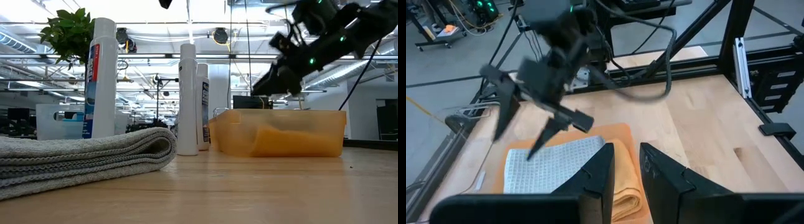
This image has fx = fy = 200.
In the tool frame, what's the up-or-down component of the offset to the grey cloth at (548, 168) from the tool axis?
a. 15 cm up
b. 15 cm down
Answer: b
What's the camera depth reading for the grey cloth at (548, 168)?
a. 48 cm
b. 34 cm
Answer: b
how far left-right is the grey cloth at (548, 168) relative to the hand
a. 11 cm to the right
b. 11 cm to the left
Answer: b
